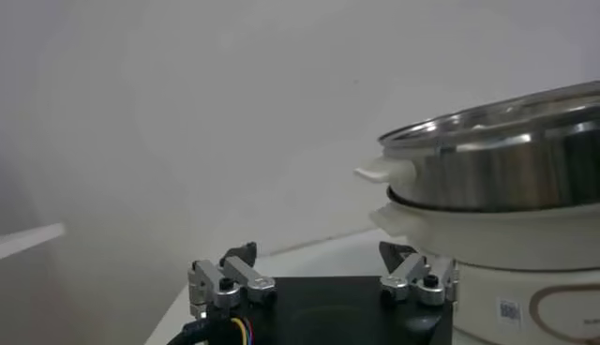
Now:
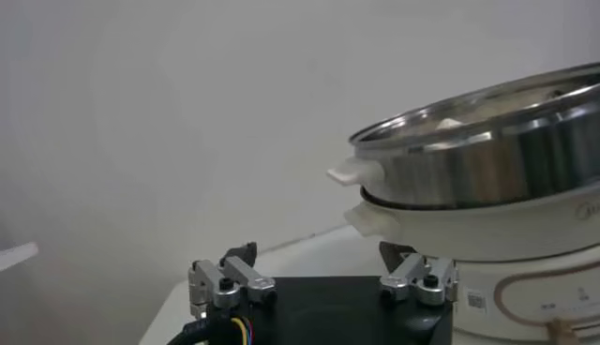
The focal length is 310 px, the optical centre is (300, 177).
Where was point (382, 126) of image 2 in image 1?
[412, 129]
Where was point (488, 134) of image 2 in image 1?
[528, 136]
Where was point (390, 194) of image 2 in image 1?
[419, 195]
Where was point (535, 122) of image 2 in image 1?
[581, 125]
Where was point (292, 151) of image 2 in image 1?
[317, 154]
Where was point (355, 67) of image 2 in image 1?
[384, 73]
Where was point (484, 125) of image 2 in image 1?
[524, 126]
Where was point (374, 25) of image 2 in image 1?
[406, 32]
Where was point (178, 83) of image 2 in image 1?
[210, 82]
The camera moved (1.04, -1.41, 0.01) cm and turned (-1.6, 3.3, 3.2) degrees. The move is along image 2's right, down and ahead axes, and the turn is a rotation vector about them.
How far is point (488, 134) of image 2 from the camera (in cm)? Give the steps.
Match in image 1: (528, 136)
Lens distortion: small
Corrected for the turn = (528, 136) rotated by (1.6, -3.3, -3.2) degrees = (500, 117)
Shift in y = 117 - 134 = -17 px
Pixels from centre = 117 - 177 = -60 px
Depth = (focal length * move down - pixels from centre * move ahead) / shift = (310 * (-1.41) - (-60) * 0.01) / (-17) = (-437.1 - (-0.6)) / (-17) = -436.5 / (-17) = 25.7 cm
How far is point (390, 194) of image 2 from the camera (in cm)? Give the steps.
Match in image 1: (419, 195)
Lens distortion: small
Corrected for the turn = (419, 195) rotated by (1.6, -3.3, -3.2) degrees = (399, 180)
Shift in y = 180 - 194 = -14 px
Pixels from centre = 180 - 177 = 3 px
Depth = (focal length * move down - pixels from centre * move ahead) / shift = (310 * (-1.41) - 3 * 0.01) / (-14) = (-437.1 - 0.03) / (-14) = -437.13 / (-14) = 31.2 cm
